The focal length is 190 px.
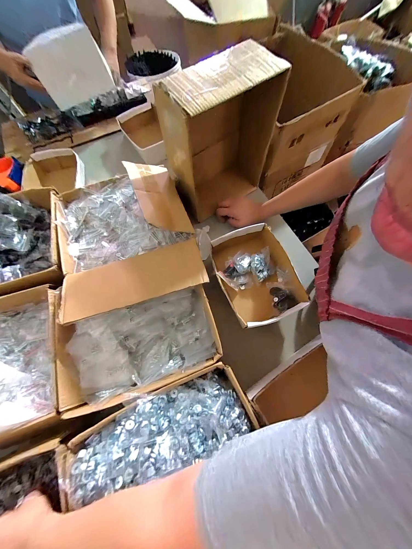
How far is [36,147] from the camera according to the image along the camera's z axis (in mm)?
791

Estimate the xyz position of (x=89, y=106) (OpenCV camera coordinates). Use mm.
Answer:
(-501, -722, 828)

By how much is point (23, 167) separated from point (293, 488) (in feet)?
3.33

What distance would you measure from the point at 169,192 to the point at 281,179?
49.6cm

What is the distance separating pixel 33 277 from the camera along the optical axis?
1.477 feet

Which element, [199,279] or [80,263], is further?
[80,263]

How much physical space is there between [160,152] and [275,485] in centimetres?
84.7

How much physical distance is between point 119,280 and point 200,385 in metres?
0.27

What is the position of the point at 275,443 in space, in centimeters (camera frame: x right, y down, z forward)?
(6.2, 15.1, 17.2)

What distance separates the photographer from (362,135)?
2.732 ft

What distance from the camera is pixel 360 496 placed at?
4.49 inches

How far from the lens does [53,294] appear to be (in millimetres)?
418

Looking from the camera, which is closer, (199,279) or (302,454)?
(302,454)

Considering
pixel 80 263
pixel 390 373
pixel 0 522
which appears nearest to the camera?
pixel 390 373

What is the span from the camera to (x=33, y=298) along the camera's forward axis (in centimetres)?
45.3

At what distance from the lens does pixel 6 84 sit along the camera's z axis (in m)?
1.41

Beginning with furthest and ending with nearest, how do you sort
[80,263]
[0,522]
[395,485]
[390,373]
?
[80,263] → [0,522] → [390,373] → [395,485]

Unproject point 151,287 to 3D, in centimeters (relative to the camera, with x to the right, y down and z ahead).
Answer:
(-11.2, 2.6, 39.7)

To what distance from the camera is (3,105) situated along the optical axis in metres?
1.52

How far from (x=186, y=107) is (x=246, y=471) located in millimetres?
499

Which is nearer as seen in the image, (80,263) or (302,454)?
(302,454)

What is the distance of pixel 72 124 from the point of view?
0.80 metres

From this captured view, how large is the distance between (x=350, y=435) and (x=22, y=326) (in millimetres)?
618
